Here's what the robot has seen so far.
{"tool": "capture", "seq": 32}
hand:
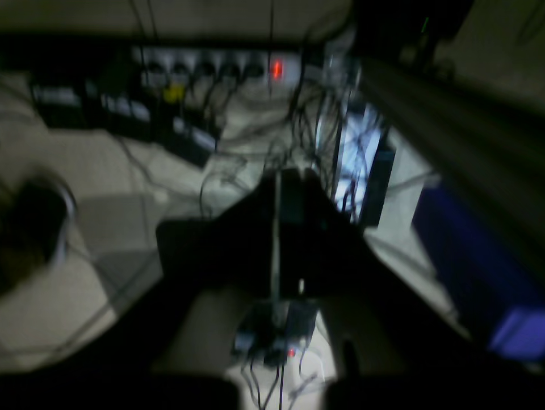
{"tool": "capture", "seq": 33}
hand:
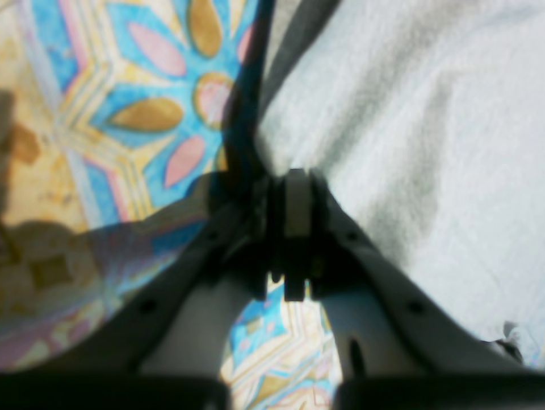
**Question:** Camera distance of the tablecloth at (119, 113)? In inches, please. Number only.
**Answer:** 3.6

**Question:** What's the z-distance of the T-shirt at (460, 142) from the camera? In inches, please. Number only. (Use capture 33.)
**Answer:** 7.3

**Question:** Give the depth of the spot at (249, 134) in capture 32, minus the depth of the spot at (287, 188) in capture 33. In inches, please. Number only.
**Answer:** 23.6

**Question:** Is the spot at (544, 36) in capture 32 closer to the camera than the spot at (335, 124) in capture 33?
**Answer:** no

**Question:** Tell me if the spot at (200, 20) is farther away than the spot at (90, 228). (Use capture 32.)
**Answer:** no

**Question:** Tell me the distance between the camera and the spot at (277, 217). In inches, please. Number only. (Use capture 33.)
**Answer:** 4.0

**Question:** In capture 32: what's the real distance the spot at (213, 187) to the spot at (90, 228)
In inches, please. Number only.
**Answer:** 15.0

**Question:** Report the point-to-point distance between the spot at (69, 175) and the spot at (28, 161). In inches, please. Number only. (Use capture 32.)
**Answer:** 3.8

